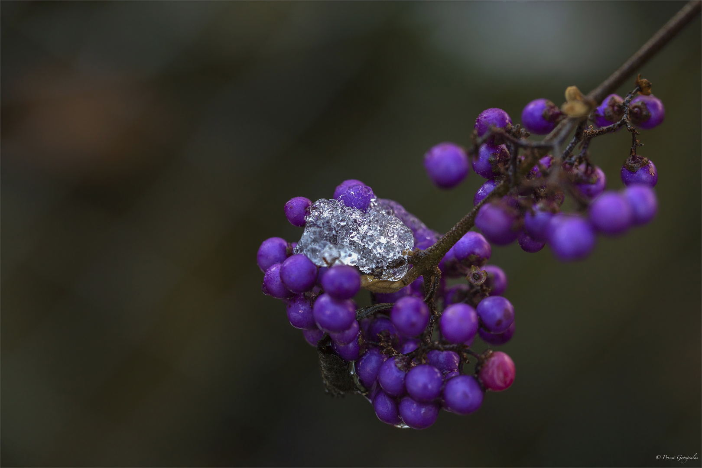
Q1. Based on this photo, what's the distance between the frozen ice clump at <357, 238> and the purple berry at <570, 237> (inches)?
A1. 0.9 in

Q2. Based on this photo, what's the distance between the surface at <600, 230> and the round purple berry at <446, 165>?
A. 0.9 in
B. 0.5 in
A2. B.

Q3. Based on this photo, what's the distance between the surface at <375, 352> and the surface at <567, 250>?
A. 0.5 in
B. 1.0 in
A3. B.

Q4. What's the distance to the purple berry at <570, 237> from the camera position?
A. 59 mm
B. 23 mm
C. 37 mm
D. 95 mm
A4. C.

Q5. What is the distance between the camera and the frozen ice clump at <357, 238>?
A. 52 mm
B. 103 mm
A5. A.

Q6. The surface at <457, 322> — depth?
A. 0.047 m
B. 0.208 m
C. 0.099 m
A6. A.

